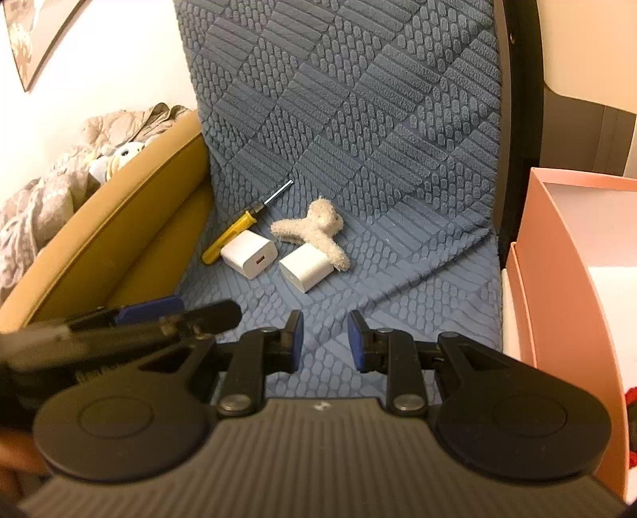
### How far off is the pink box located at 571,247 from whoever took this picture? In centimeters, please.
approx. 13.1 cm

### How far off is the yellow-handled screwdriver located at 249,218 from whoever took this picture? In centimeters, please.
approx. 36.6 cm

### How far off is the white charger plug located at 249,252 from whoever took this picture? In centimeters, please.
approx. 33.6 cm

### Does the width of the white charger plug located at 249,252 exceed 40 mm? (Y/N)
Y

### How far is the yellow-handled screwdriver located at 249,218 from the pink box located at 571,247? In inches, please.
approx. 13.3 in

